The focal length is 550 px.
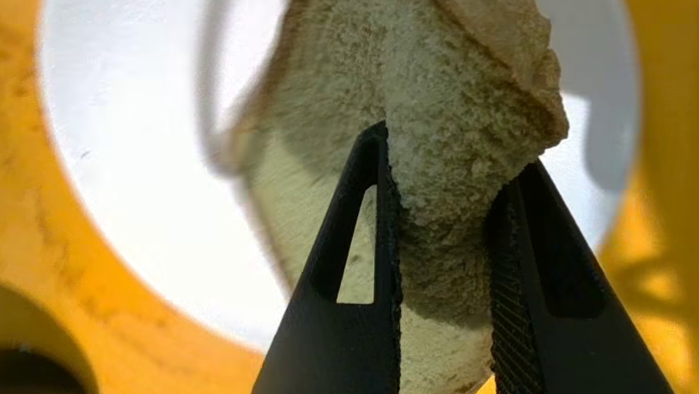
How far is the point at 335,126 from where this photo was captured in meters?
0.140

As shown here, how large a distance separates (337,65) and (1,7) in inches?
6.68

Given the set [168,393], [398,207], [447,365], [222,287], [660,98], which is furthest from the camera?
[168,393]

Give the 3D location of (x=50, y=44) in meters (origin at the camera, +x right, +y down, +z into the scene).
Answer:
(-0.107, -0.055, 0.201)

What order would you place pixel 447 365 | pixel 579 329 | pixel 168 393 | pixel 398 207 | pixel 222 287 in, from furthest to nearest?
pixel 168 393 > pixel 222 287 > pixel 447 365 > pixel 398 207 > pixel 579 329

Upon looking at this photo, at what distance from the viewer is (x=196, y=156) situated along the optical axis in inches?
8.34

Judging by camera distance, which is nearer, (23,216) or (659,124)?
(659,124)

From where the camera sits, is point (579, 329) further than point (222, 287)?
No

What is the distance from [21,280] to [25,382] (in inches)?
2.02

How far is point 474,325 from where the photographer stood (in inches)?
4.93

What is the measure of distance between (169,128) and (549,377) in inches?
6.87

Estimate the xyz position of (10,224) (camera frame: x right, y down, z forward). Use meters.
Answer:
(-0.157, 0.012, 0.267)

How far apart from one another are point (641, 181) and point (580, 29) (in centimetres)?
6.2

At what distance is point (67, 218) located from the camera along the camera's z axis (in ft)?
0.849

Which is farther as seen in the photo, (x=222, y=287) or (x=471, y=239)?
(x=222, y=287)

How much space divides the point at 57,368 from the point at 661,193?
293mm

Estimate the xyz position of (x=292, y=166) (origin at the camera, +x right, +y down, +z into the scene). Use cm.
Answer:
(-1.6, -0.9, 16.1)

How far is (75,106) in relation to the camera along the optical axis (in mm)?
213

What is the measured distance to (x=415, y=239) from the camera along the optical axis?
0.354ft

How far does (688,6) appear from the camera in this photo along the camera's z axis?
0.566 ft

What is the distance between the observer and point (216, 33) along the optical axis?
0.191 meters

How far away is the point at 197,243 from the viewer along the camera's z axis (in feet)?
0.749

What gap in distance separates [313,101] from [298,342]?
3.13 inches
